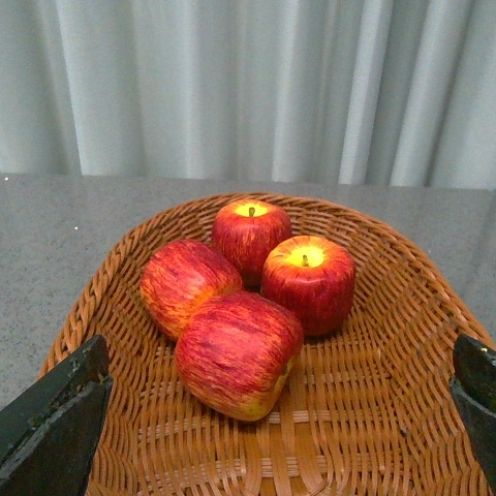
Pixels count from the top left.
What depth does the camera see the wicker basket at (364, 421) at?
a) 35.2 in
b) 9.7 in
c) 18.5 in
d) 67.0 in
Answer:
b
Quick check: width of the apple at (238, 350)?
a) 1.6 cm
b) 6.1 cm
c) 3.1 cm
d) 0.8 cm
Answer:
b
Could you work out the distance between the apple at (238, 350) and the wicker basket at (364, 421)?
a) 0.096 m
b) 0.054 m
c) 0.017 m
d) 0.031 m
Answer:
a
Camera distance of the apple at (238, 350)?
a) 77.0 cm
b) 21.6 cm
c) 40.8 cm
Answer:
b
